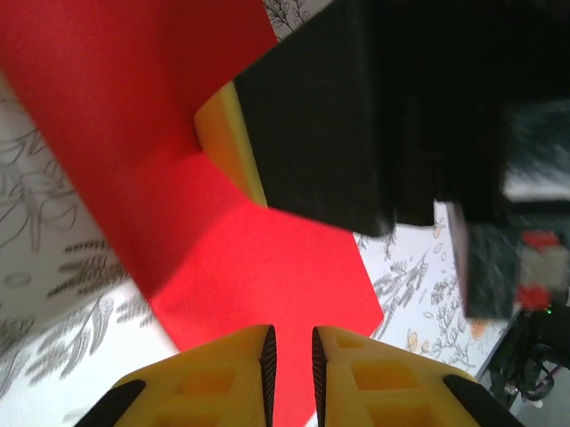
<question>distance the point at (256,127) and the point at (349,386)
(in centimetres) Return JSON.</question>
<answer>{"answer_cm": 6.2}</answer>
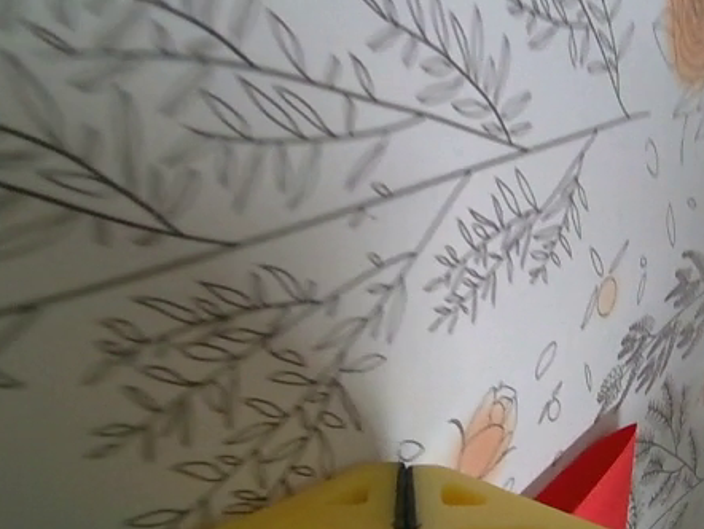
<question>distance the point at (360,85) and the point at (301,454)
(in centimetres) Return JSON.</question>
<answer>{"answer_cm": 4.8}</answer>
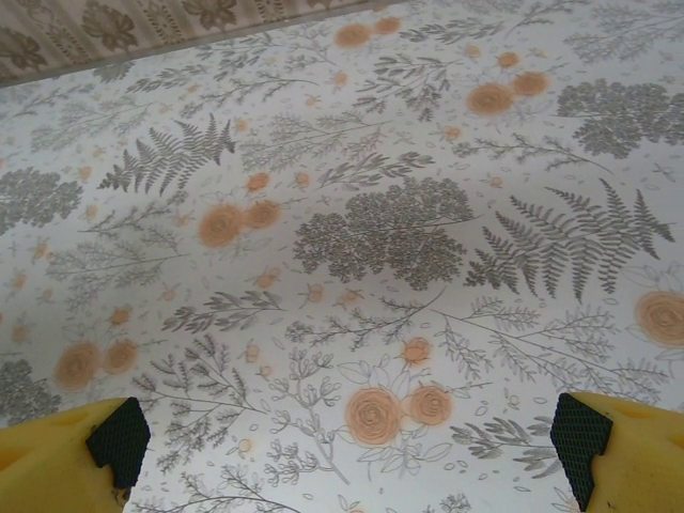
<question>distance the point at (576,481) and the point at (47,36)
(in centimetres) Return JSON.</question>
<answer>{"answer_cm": 72.4}</answer>
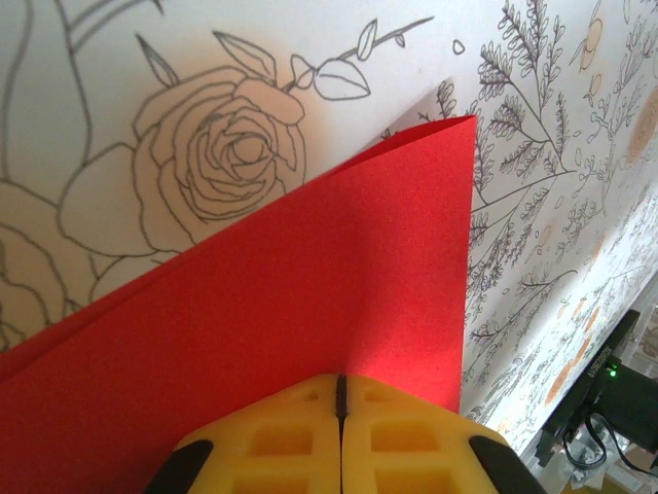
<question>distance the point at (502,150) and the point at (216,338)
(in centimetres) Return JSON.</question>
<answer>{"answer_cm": 8.6}</answer>
